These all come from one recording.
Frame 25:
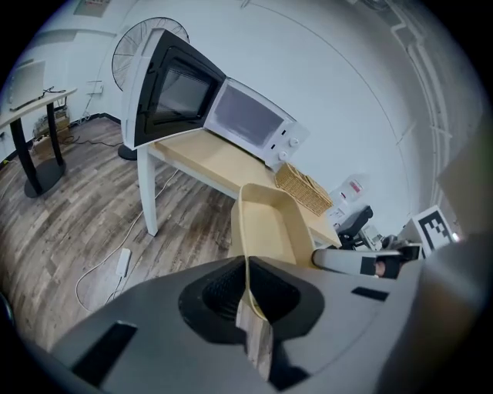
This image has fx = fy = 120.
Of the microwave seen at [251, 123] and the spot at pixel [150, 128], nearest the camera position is the spot at pixel [150, 128].
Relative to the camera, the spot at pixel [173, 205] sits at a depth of 94.7 cm.
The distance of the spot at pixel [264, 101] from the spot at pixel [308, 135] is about 23.0 cm.
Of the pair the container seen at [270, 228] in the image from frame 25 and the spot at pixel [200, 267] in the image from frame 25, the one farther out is the container seen at [270, 228] in the image from frame 25.
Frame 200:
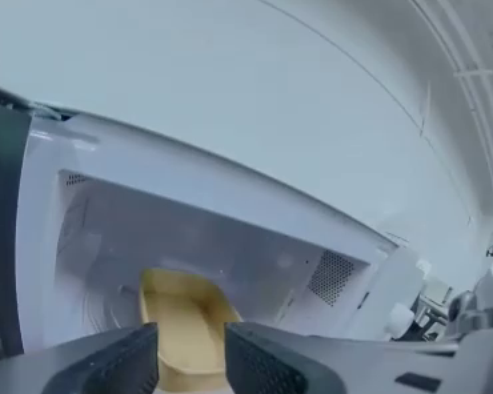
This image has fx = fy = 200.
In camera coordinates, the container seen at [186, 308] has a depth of 24.9 cm.
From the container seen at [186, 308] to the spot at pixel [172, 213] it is 18.3 cm.
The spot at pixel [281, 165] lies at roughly 12.6 cm from the camera.
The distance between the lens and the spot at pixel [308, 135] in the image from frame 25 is 42.9 cm.
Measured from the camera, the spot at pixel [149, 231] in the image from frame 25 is 65.6 cm away.
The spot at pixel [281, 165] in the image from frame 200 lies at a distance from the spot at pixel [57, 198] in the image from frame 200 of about 13.3 cm.
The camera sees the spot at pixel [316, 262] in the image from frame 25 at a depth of 13.3 cm.
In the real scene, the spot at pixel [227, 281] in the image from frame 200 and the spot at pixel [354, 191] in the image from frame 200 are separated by 33.7 cm, point to point.
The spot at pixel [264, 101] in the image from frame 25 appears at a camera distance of 39.1 cm.
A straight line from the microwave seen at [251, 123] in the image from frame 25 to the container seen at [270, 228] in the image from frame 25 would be 47.2 cm long.
